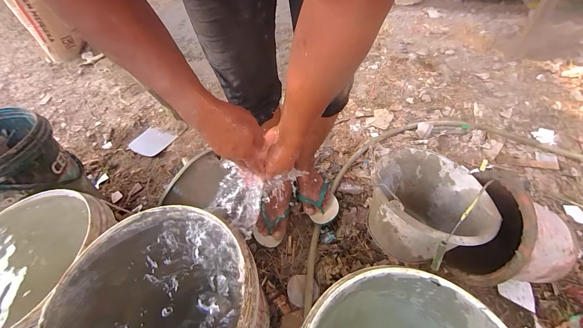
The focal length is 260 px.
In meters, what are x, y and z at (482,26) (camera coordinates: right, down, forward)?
(1.027, -0.738, 1.404)

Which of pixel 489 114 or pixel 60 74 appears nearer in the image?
pixel 489 114

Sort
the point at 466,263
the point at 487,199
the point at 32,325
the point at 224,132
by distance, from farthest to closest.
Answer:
the point at 466,263 > the point at 487,199 > the point at 32,325 > the point at 224,132

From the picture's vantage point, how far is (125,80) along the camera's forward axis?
1.370m

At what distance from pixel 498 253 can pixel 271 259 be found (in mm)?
625

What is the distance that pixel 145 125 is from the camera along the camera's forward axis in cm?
119.0

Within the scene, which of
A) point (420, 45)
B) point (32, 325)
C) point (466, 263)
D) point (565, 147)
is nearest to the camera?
point (32, 325)

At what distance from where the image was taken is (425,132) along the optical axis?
40.46 inches

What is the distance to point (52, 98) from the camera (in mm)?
1333

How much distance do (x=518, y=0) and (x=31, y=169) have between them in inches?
90.46

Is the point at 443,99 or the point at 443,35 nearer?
the point at 443,99

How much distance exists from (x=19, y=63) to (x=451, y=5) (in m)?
2.674

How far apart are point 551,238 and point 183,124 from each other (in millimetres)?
1241

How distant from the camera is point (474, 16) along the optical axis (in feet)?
4.920

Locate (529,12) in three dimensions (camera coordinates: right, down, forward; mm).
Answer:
(1293, -823, 1417)

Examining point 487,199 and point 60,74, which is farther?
point 60,74

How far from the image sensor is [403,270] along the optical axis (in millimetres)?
403

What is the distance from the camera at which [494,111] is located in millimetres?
1082

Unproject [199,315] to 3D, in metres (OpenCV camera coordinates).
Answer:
(-0.146, 0.243, 0.418)

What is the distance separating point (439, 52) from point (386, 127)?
61.7cm

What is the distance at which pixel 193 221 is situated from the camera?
475mm

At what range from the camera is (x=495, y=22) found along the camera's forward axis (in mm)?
1427

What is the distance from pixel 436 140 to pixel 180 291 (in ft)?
3.225
